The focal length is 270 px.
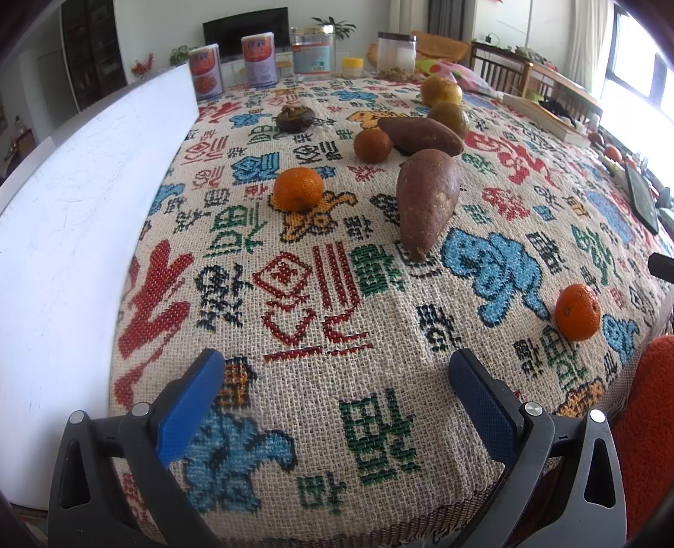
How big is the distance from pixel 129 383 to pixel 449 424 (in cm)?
15.5

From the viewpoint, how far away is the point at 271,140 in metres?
0.248

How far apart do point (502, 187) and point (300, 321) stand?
0.212 meters

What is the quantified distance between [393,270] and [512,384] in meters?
0.087

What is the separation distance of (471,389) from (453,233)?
0.345ft

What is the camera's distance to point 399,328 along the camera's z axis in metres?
0.119

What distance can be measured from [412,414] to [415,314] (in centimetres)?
4.8

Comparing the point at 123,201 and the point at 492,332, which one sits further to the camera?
the point at 123,201

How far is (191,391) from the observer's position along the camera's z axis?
0.075 m

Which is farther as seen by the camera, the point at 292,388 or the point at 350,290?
the point at 350,290

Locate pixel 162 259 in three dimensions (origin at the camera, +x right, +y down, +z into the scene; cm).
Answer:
(-11.4, -0.9, 14.9)

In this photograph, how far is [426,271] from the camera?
0.464ft

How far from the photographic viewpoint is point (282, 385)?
10.5 centimetres

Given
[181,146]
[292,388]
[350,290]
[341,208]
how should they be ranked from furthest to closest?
[181,146], [341,208], [350,290], [292,388]

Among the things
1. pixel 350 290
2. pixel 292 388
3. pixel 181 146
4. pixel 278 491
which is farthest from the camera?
pixel 181 146

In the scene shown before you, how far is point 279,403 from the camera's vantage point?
10.0 cm

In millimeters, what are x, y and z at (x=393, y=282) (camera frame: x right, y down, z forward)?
(29, 5, 135)

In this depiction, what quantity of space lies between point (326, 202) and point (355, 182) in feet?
0.104

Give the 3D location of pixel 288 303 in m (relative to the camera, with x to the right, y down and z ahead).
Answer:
(-0.024, 0.015, 0.130)

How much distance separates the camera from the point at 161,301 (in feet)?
0.426

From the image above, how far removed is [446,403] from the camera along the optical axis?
3.82 inches

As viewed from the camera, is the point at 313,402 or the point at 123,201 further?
the point at 123,201

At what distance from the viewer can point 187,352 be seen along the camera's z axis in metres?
0.112
